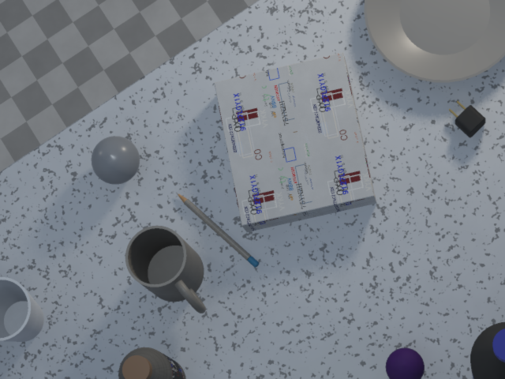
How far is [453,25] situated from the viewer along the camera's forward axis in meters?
1.796

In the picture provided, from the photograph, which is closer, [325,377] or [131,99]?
[325,377]

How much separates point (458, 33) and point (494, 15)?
4.6 centimetres

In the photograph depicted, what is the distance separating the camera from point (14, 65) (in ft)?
8.795

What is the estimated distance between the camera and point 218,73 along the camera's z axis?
1832 millimetres

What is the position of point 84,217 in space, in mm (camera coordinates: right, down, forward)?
(-199, 33, 1818)

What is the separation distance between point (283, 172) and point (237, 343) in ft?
0.664

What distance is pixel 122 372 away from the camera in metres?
1.637

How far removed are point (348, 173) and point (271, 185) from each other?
0.289ft

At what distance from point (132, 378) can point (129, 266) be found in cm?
12.9

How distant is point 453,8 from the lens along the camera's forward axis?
1.801 m

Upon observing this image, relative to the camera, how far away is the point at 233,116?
1777 millimetres

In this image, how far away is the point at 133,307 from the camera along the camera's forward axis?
5.850 feet

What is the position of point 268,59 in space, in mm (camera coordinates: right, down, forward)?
(19, -154, 1826)

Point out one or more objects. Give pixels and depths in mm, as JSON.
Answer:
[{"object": "pen", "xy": [219, 231], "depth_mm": 1780}, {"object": "ball", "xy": [405, 365], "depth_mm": 1676}]

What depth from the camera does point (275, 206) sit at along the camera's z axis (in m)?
1.745
